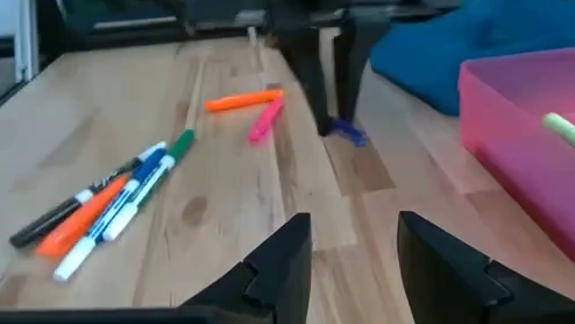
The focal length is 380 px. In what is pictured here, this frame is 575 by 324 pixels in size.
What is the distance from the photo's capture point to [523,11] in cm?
49.2

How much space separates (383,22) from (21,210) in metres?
0.302

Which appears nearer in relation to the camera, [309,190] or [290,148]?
[309,190]

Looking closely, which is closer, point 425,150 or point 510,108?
point 510,108

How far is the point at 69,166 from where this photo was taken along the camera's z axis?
35.4cm

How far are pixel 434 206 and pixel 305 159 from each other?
116mm

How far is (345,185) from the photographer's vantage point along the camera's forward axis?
294 mm

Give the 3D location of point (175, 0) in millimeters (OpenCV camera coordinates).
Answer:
(-185, -268, 643)

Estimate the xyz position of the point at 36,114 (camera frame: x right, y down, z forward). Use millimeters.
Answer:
(-284, -54, 453)

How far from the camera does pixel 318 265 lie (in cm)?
23.1

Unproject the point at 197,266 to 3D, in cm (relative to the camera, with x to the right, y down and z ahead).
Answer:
(-5.6, 6.5, 24.1)

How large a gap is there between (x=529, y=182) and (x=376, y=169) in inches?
4.41

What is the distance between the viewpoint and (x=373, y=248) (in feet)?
0.780

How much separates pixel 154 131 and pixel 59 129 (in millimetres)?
105

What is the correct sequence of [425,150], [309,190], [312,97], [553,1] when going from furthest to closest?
[553,1]
[425,150]
[309,190]
[312,97]

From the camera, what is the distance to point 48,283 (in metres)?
0.243

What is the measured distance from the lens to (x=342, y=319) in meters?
0.199

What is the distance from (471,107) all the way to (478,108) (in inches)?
0.41

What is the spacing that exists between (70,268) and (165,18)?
1.802ft

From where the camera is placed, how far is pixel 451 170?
295 millimetres

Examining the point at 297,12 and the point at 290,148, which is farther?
the point at 290,148

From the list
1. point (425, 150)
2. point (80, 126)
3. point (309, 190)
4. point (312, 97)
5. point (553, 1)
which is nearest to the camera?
point (312, 97)

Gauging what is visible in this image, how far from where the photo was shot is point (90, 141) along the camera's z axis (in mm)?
390
